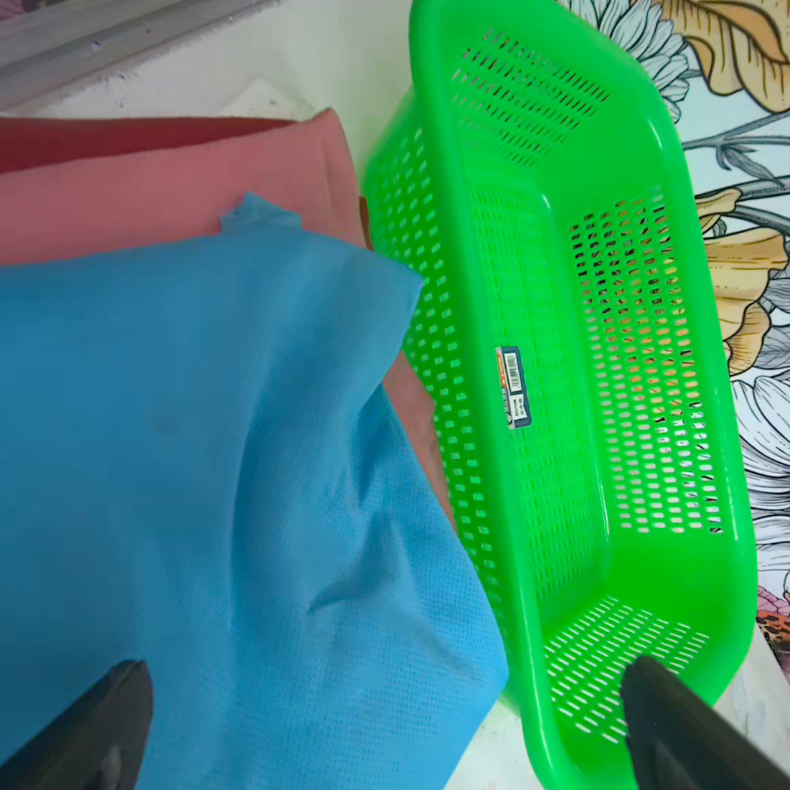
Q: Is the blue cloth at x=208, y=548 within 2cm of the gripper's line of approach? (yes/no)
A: no
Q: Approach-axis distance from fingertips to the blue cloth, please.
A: 3.7cm
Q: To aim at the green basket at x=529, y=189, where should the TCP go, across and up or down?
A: right 11.6cm and up 6.5cm
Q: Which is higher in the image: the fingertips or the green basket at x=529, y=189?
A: the green basket at x=529, y=189
